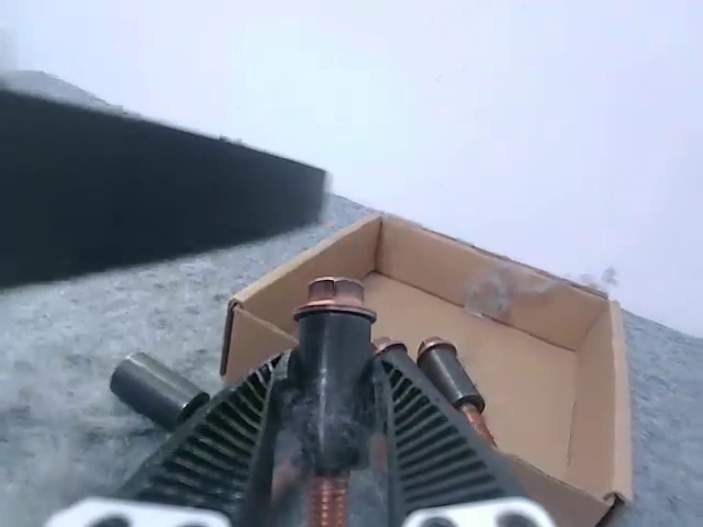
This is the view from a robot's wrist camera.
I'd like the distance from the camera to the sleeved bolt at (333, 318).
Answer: 112 millimeters
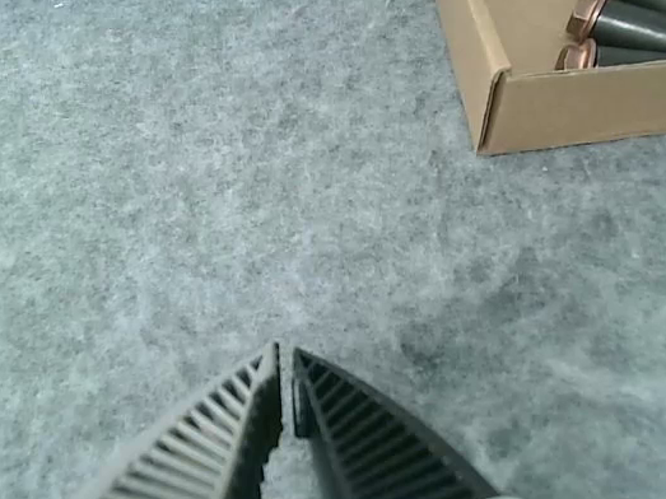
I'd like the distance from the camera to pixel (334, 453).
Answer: 95 millimeters
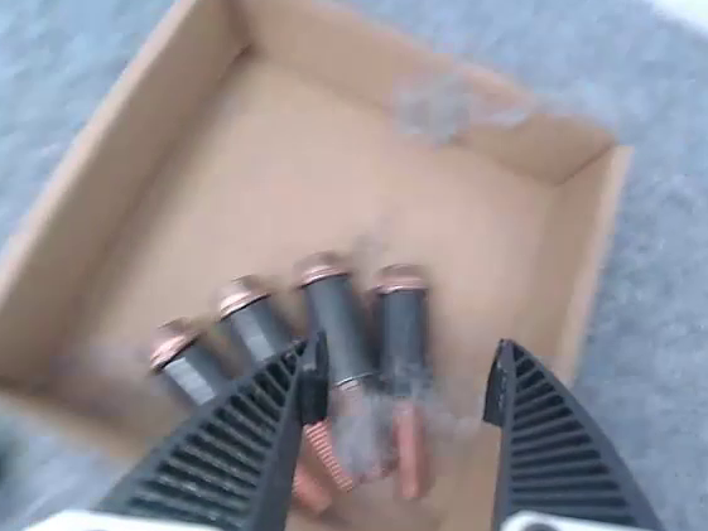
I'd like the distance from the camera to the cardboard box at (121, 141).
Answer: 178 millimeters
